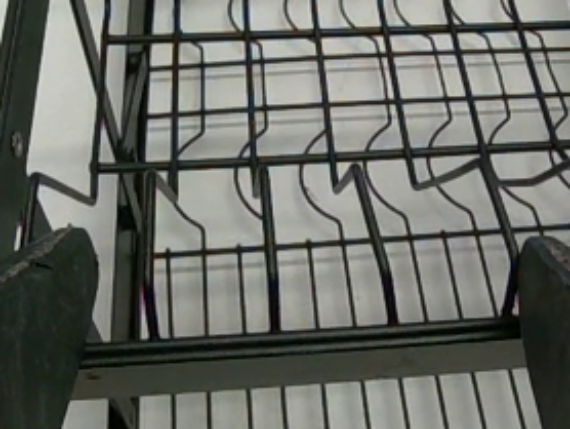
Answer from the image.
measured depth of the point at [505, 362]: 16.2 centimeters
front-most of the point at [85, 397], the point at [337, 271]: the point at [85, 397]
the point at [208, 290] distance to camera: 41.2 centimeters
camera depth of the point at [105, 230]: 43.3 centimeters
